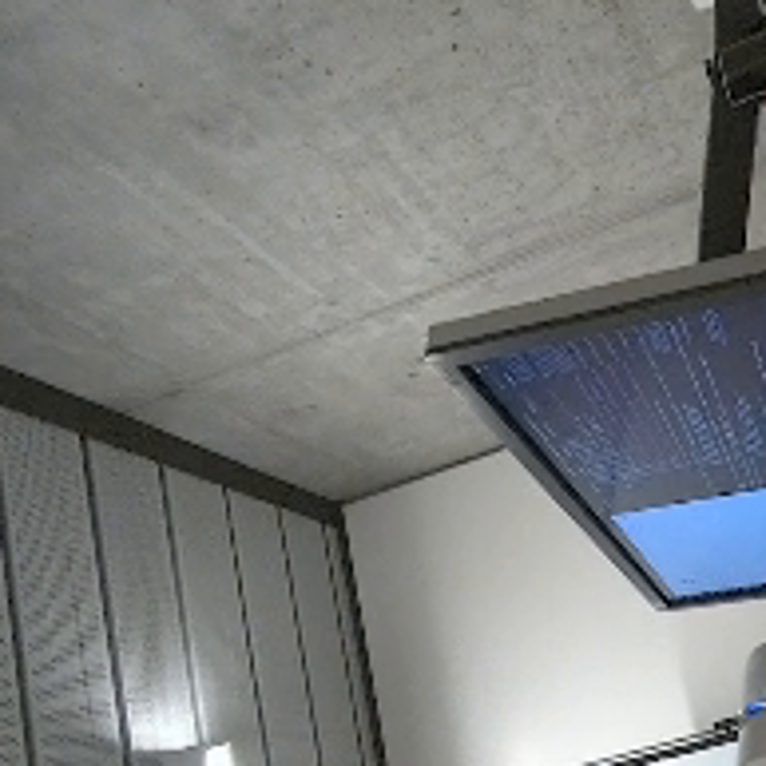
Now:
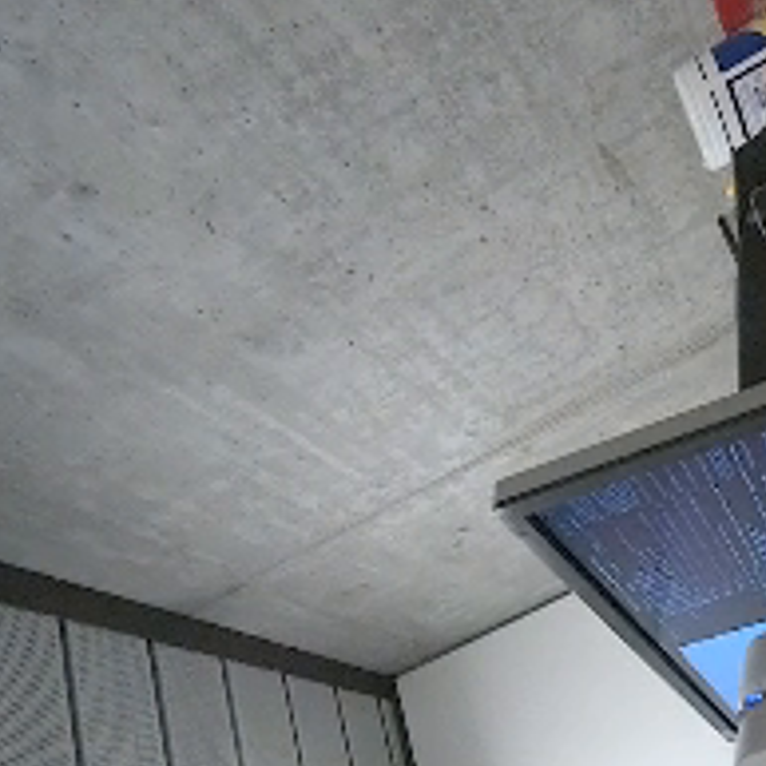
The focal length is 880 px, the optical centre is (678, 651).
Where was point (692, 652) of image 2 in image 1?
[626, 522]
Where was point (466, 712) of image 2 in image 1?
[411, 549]
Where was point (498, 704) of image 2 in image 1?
[444, 544]
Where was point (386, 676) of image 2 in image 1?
[333, 503]
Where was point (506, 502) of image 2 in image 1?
[439, 348]
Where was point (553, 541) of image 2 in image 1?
[487, 396]
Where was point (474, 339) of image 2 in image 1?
[439, 157]
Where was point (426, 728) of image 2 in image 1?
[370, 560]
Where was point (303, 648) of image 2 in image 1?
[247, 464]
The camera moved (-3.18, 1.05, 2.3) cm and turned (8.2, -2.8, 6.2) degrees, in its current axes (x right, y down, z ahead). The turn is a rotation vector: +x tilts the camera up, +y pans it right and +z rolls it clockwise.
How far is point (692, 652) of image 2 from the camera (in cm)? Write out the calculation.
Match in image 1: (626, 522)
Lens distortion: small, but non-square pixels can throw off triangulation
Depth: about 92.0 cm
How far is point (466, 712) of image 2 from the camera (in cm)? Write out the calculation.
Match in image 1: (411, 549)
Lens distortion: small, but non-square pixels can throw off triangulation
Depth: about 255.2 cm
